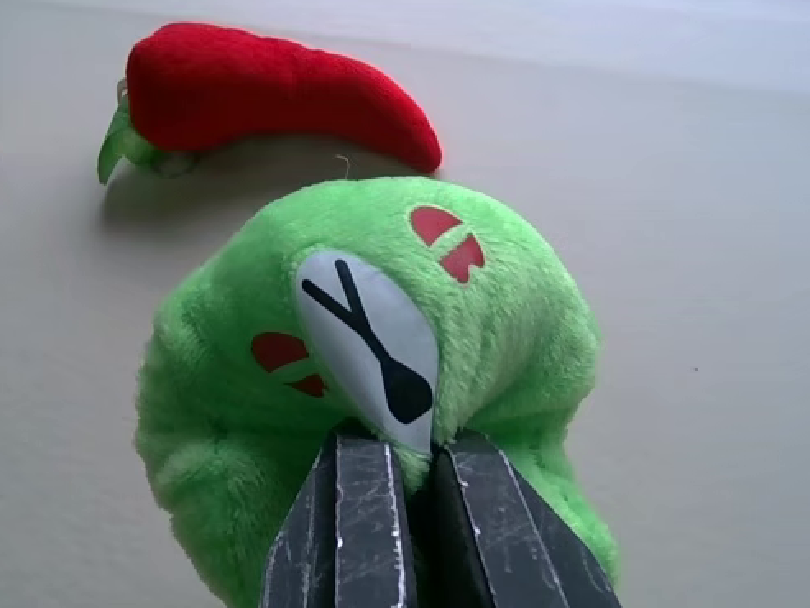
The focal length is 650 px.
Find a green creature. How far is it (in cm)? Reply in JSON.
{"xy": [400, 304], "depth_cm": 9.0}
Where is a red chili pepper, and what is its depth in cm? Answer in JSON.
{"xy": [211, 84], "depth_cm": 22.6}
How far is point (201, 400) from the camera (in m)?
0.105
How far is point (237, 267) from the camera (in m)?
0.103
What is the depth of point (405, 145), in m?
0.235
